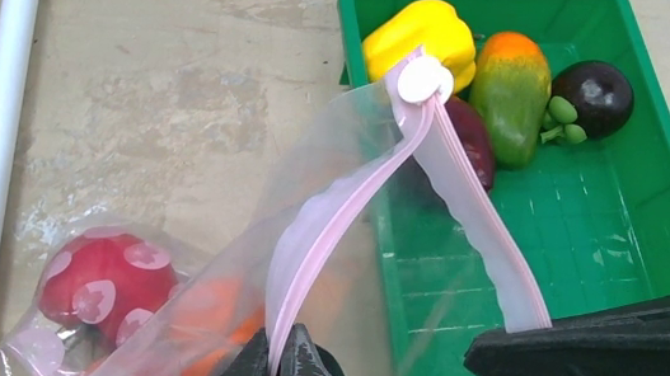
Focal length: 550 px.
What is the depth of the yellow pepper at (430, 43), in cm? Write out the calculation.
Physical size ≈ 8.1 cm
Opposite edges: (367, 35), (475, 49)
Apparent size = sqrt((475 - 367)^2 + (49 - 35)^2) = 109 px
Depth = focal length * physical size / apparent size = 550 * 8.1 / 109 = 40.9 cm
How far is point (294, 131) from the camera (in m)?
0.444
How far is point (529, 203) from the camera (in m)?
0.442
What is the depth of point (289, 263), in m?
0.134
